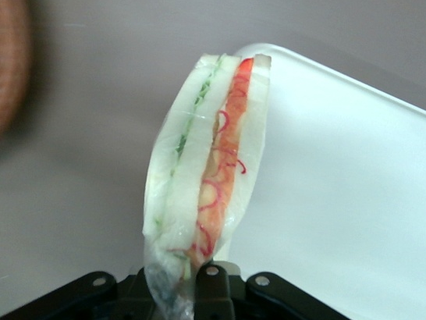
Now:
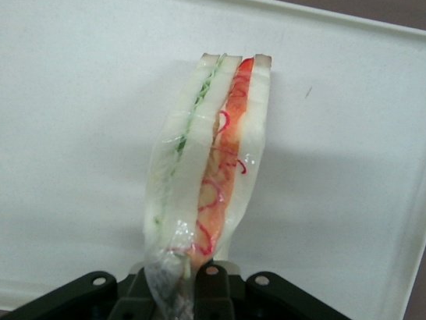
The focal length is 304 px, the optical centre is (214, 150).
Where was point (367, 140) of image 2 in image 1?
out of view
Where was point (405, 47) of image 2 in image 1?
out of view
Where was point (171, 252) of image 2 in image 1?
moved
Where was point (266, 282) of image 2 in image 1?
on the gripper
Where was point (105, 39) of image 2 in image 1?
[320, 115]
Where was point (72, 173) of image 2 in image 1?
[264, 198]
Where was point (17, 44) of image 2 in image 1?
hidden
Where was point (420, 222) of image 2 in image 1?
out of view
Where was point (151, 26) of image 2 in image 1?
[356, 114]
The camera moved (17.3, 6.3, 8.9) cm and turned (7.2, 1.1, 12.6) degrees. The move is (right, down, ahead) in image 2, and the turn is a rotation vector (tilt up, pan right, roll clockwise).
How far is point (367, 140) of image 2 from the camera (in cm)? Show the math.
Match in image 1: out of view, so can't triangulate
Estimated depth ≈ 23.6 cm
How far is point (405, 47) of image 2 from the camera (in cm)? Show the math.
Match in image 1: out of view, so can't triangulate
Estimated depth ≈ 22.5 cm
